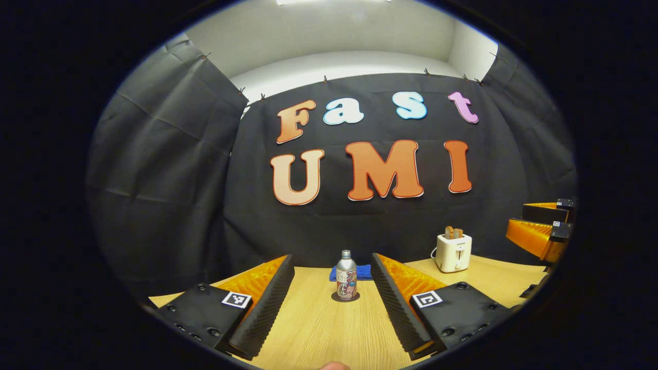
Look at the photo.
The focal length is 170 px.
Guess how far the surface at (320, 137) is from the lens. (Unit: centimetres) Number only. 85.9
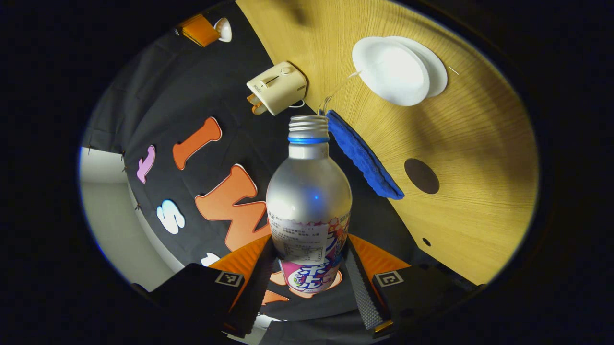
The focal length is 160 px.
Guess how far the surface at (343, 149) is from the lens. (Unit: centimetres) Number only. 53.5
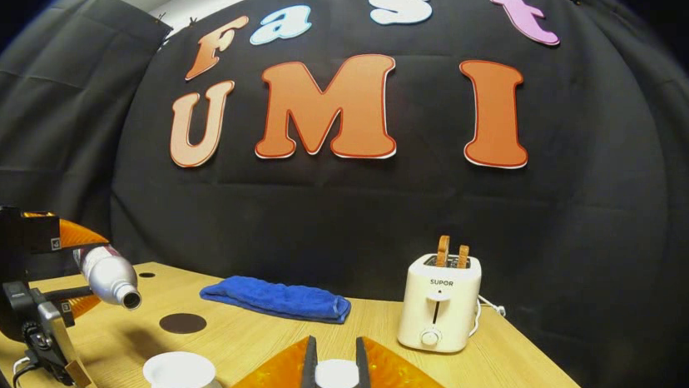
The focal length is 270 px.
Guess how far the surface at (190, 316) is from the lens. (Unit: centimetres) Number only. 43.1
